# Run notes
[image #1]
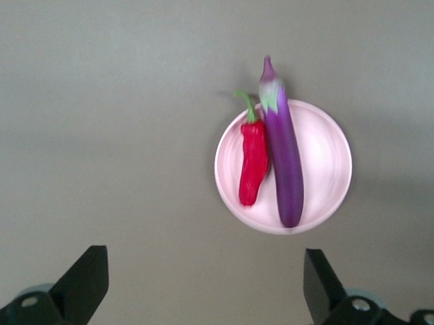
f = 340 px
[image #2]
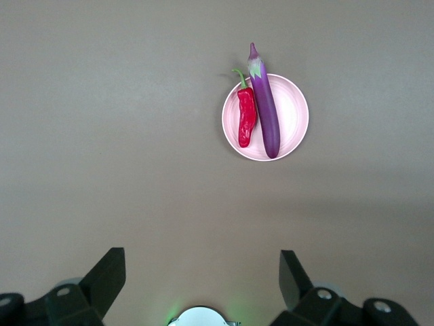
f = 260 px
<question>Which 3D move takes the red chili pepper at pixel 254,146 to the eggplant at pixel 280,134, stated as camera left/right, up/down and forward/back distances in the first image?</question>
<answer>3.4 centimetres right, 1.7 centimetres up and 2.2 centimetres back.</answer>
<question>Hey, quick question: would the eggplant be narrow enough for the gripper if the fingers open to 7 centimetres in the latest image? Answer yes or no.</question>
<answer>Yes.</answer>
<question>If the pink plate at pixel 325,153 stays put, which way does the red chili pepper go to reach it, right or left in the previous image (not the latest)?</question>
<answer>Right.</answer>
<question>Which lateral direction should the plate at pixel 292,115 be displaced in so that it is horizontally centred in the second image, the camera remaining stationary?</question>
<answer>Left.</answer>
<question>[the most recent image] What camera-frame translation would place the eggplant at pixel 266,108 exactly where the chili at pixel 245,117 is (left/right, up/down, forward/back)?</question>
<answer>4.3 centimetres left, 1.6 centimetres down and 2.0 centimetres forward.</answer>
